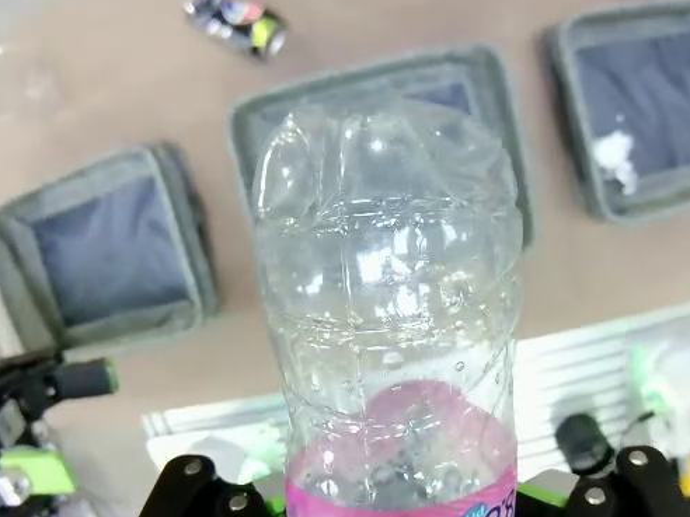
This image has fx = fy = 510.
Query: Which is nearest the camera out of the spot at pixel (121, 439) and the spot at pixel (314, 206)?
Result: The spot at pixel (314, 206)
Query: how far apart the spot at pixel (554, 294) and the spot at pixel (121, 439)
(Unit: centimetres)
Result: Around 175.7 centimeters
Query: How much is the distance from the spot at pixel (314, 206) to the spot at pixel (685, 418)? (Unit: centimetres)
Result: Around 77.2 centimeters
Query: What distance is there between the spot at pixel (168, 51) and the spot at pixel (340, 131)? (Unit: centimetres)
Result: Around 56.5 centimeters
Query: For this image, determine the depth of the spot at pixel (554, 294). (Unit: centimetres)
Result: Around 58.1 centimeters
